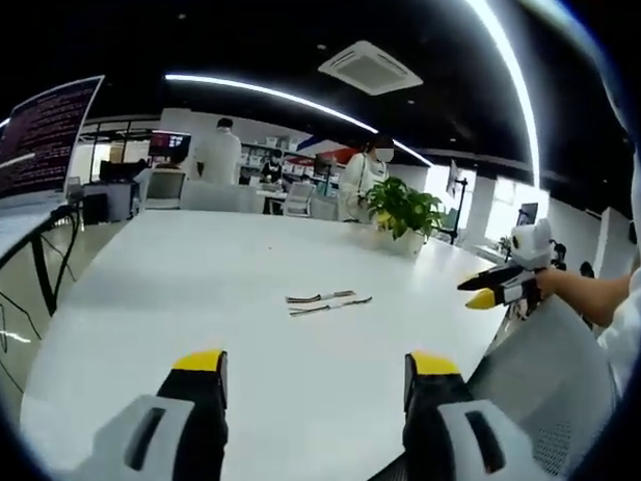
Q: Say whether pixel (498, 268) sits closer to the lens than pixel (305, 77) does. (Y/N)
A: Y
Q: Do you think pixel (351, 164) or pixel (310, 131) is closer to the camera?
A: pixel (351, 164)
Q: From the camera, how far is pixel (390, 153)? [cm]
A: 179 cm
Q: Quick one: depth of pixel (296, 259)? [cm]
A: 60 cm
Q: Compute the norm of the vector from pixel (305, 77) to pixel (310, 131). [cm]
A: 300 cm
Q: At what distance from the camera does pixel (265, 138) appear? [cm]
A: 547 cm
